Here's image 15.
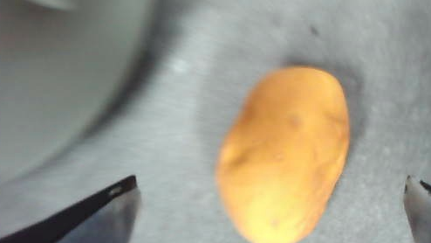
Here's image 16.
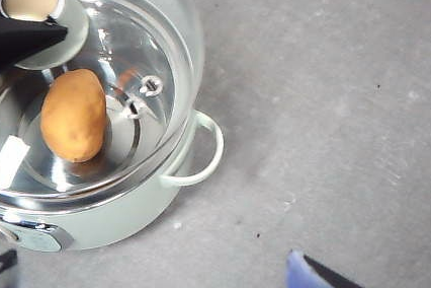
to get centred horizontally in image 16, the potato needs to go right.
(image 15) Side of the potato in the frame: right.
